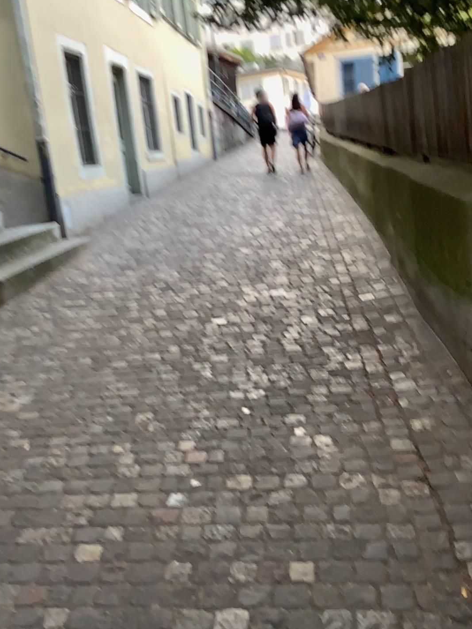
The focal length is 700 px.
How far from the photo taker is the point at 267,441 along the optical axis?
2978mm

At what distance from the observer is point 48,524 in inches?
99.9

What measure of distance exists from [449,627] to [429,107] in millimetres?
2814

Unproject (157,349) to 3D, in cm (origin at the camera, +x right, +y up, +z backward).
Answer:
(-47, -20, -420)

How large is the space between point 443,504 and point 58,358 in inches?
99.0

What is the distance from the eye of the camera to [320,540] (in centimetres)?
231

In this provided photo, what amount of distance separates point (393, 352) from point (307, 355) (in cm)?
46

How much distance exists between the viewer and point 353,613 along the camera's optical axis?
1989 millimetres

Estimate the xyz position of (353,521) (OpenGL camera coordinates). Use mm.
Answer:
(398, -699, -2399)

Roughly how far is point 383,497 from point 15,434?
170 cm

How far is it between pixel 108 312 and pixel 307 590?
3212 mm

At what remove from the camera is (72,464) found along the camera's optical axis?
9.62ft

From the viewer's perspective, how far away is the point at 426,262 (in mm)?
3848

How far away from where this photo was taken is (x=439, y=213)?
3526 millimetres

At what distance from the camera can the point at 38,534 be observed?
8.15 feet

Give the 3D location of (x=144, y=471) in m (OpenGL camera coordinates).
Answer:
(-0.36, -0.63, -2.83)

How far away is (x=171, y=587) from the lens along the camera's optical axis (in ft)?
7.10

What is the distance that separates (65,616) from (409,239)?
2.92 m
